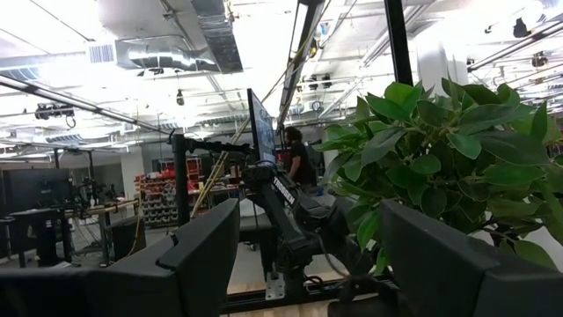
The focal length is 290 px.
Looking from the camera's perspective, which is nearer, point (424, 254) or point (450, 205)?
point (424, 254)

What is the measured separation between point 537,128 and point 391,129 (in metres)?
0.13

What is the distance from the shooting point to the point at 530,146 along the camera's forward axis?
0.17m

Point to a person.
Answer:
[299, 158]

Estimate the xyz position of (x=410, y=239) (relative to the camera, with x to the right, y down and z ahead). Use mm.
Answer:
(37, 23, 83)

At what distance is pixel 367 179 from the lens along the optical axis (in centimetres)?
25.9

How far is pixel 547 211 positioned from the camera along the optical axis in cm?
20.8

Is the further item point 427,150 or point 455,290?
point 427,150

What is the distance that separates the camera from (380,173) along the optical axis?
248 mm

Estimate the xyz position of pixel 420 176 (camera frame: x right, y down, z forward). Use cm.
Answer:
(10.8, 1.2, 22.5)

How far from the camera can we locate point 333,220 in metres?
0.61

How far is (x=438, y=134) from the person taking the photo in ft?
0.68

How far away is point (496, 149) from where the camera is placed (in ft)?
0.58

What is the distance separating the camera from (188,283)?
2.49 inches

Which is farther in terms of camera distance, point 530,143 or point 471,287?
point 530,143

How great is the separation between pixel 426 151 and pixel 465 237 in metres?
0.16

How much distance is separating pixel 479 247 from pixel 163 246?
2.98 inches

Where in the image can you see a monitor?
[261,132]

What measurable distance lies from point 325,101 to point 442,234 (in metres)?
4.97
